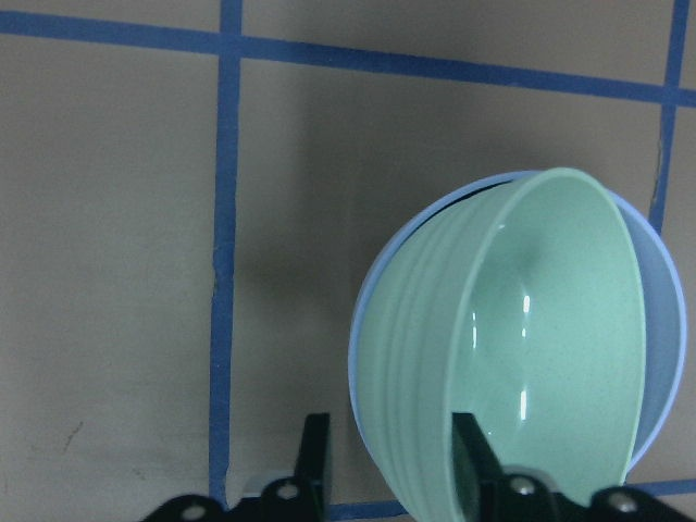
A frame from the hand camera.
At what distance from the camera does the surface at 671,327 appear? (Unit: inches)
8.8
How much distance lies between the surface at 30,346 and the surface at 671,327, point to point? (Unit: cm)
29.2
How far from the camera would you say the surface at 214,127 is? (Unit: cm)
23.8
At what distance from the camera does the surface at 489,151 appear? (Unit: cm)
26.6
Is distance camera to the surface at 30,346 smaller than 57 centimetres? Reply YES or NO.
YES
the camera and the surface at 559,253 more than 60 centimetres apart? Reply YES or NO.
NO
